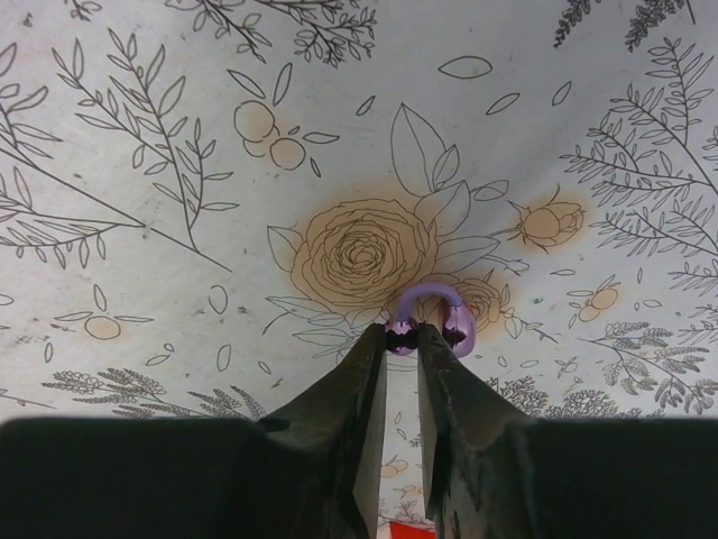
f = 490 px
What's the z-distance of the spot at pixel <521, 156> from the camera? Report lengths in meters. 0.125 m.
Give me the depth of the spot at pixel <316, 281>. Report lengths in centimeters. 14.3 cm.
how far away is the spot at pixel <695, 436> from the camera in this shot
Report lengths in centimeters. 3.0 cm.
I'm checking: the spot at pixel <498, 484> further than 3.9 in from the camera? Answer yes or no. No.
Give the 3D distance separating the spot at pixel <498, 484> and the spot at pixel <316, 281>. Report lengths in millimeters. 107 mm.
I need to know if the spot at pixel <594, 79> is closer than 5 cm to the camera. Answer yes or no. No.
